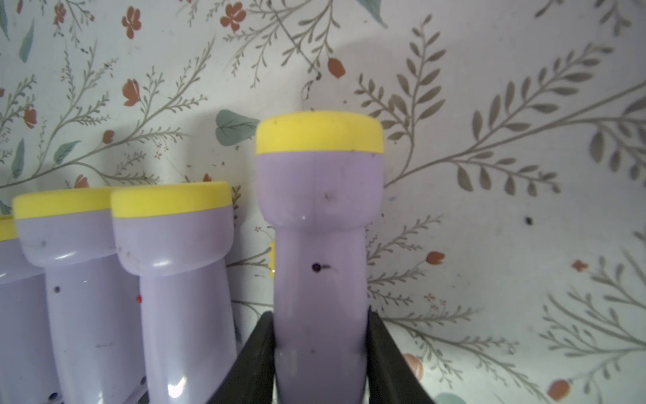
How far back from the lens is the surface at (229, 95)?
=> 12.1 cm
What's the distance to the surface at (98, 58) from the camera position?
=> 14.9 cm
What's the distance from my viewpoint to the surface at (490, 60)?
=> 8.8 cm
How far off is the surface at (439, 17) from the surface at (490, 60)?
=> 2.6 cm
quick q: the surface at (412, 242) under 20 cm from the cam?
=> yes
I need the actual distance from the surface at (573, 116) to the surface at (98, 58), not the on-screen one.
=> 25.4 cm
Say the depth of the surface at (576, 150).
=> 8.1 cm
